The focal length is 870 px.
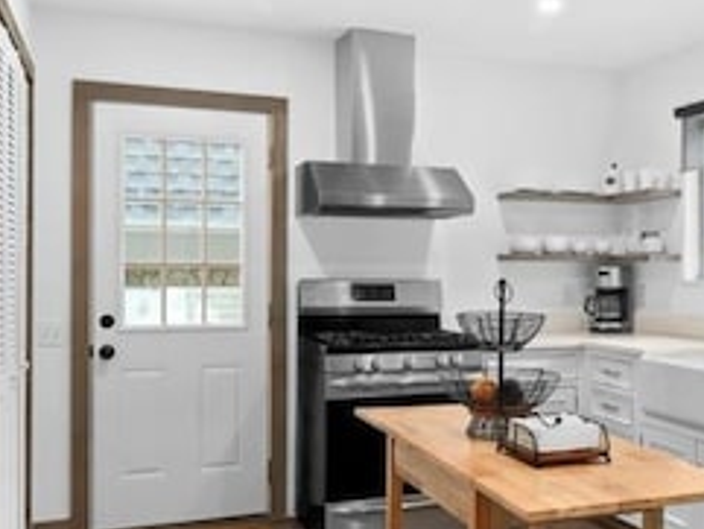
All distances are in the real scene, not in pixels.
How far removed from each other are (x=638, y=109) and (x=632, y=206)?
578 millimetres

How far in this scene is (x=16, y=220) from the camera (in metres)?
3.49

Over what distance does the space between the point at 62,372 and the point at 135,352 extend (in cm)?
34

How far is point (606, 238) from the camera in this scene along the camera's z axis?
16.6 ft

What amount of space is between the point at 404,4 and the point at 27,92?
1.70 meters

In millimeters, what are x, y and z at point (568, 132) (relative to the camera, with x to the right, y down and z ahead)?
(1334, -803, 5150)

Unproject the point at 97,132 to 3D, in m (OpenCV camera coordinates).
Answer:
(-1.20, -0.64, 4.40)

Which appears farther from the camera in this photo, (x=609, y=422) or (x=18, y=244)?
(x=609, y=422)

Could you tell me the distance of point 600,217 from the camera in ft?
17.0

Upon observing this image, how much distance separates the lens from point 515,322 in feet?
6.89

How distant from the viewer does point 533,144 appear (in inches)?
199

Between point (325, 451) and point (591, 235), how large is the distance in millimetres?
2166

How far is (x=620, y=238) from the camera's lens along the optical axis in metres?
5.02

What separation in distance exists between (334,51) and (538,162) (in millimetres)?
1365

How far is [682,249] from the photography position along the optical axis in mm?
4589

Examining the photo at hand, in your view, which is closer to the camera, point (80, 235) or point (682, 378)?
point (682, 378)

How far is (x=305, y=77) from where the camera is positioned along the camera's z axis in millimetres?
4672

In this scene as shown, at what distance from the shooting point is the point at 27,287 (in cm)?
392

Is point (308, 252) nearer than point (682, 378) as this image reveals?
No

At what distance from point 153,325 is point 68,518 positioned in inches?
38.6

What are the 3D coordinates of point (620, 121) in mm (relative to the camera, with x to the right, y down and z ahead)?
(1679, -889, 5196)
